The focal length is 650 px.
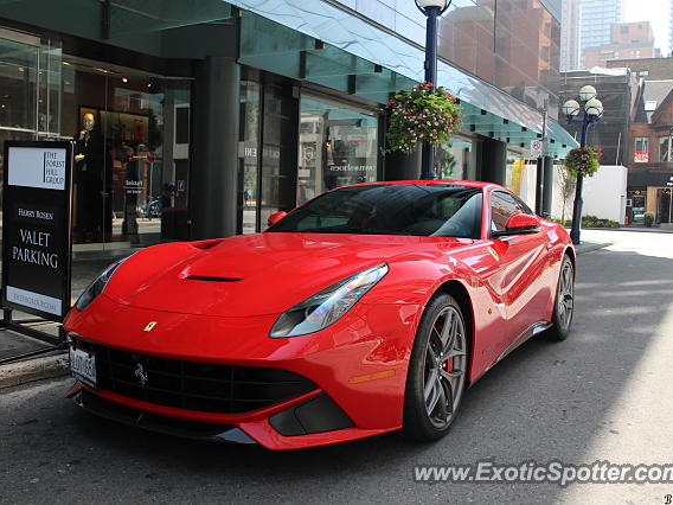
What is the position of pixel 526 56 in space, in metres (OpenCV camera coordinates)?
(6.82, -7.04, 23.62)

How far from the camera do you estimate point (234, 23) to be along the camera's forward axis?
31.4 ft

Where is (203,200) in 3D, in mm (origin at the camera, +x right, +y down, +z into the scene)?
(-2078, -803, 10130)

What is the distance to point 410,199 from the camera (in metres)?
4.58

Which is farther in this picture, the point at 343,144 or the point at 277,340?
the point at 343,144

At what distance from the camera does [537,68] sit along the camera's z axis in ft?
81.5

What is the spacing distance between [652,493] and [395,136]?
7.36 m

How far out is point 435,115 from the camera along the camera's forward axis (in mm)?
9414

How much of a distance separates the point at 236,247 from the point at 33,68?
737cm

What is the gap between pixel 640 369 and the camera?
5.09m

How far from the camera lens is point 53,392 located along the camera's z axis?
13.3 feet

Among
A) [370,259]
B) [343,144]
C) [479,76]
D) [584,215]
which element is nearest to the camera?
[370,259]

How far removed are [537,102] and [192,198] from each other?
709 inches

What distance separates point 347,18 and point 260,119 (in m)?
2.84

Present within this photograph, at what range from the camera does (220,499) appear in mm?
2647

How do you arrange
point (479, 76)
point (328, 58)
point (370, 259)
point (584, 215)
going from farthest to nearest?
point (584, 215) → point (479, 76) → point (328, 58) → point (370, 259)

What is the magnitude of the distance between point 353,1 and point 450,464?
449 inches

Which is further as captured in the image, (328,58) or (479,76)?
(479,76)

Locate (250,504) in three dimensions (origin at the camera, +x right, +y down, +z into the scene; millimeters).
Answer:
(-345, 1010, 2611)

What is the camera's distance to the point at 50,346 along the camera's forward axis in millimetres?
4745

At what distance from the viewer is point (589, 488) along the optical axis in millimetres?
2889

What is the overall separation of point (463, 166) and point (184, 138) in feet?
40.6

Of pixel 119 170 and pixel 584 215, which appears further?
pixel 584 215
